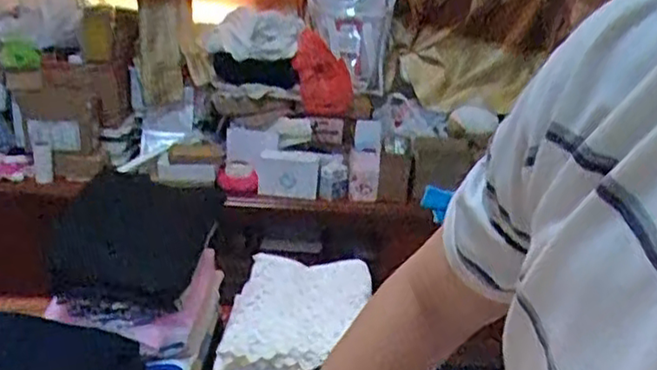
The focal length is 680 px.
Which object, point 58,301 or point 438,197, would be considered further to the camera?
point 438,197

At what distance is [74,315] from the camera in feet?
3.41

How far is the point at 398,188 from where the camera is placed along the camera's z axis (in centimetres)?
184.4

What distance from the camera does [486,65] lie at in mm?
1947

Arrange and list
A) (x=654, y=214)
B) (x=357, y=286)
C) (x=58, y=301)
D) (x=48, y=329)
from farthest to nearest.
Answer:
1. (x=357, y=286)
2. (x=58, y=301)
3. (x=48, y=329)
4. (x=654, y=214)

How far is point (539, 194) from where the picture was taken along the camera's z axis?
0.952ft

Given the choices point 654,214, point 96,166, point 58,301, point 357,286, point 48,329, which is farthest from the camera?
point 96,166

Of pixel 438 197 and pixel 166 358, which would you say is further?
pixel 438 197

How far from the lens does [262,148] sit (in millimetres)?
1815

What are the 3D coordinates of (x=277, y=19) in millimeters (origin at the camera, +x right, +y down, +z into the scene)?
(-141, -459, 1895)

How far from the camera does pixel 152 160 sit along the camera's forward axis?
1839 mm

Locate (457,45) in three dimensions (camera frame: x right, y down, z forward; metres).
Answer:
(0.369, -0.399, 1.954)

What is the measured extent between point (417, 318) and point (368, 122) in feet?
4.65

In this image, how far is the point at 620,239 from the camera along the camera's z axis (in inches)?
9.41

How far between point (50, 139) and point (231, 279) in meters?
0.60

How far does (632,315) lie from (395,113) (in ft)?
5.71

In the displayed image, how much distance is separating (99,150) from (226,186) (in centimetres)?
34.4

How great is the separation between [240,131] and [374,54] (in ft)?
1.54

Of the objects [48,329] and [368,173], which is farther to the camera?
[368,173]

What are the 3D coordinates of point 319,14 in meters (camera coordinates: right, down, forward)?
(-0.026, -0.491, 1.967)

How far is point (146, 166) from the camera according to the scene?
183.0cm

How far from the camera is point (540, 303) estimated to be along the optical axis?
0.932ft

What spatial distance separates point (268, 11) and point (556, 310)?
1783 mm
